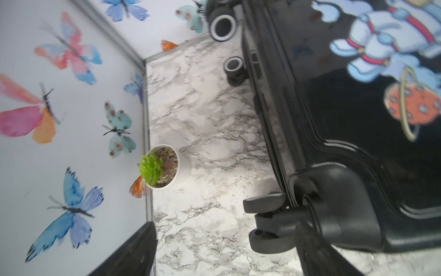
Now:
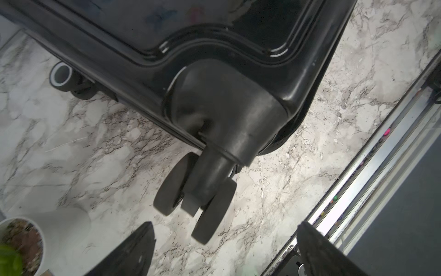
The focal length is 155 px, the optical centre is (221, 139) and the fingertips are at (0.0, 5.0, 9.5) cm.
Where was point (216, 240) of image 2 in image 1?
[267, 263]
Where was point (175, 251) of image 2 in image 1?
[231, 243]
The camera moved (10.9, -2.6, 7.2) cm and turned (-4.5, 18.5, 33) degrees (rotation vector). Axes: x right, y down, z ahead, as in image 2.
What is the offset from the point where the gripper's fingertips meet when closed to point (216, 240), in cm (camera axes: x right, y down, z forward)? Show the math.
Match in image 1: (267, 263)
Lens distortion: small, but non-square pixels can throw off triangulation
Estimated depth ≈ 30.0 cm
Right of the camera ≈ -1.0 cm
Down from the camera ≈ 18.3 cm
Offset = (right, down, depth) − fingertips = (-1.0, 18.3, 30.0) − (0.0, 5.0, 9.5) = (-1.0, 13.3, 20.5) cm
Is that point where the fingertips would close? no
